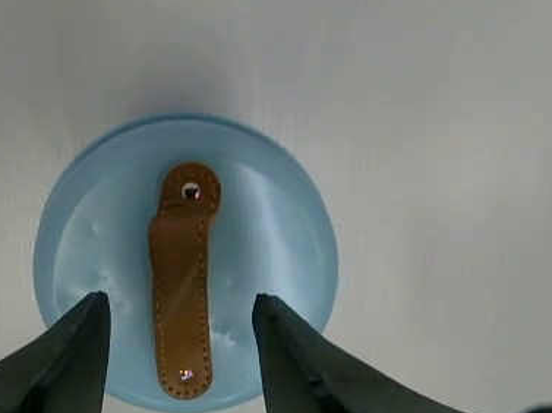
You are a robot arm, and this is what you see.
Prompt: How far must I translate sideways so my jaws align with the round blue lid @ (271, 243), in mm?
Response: 27 to the right

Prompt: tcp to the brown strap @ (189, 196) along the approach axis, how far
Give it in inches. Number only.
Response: 1.7

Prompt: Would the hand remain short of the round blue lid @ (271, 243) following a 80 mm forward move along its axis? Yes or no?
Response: No.

